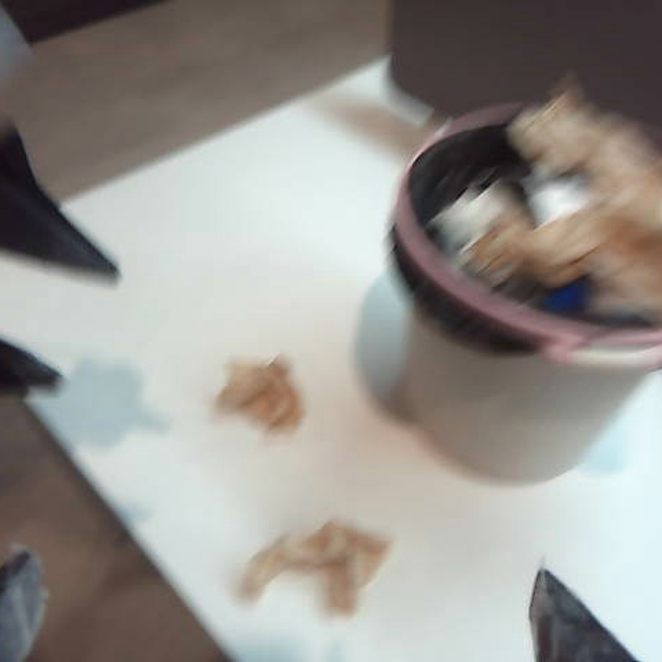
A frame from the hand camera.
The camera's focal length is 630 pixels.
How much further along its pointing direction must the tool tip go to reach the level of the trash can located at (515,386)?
30.0 cm ahead.
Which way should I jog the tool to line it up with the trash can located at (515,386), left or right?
Right.
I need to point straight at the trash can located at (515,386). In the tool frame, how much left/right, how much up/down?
It's 12.5 cm right and 18.7 cm down.
